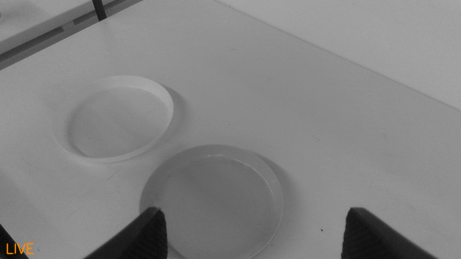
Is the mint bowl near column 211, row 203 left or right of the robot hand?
left

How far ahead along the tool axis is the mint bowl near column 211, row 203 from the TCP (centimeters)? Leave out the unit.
30.6

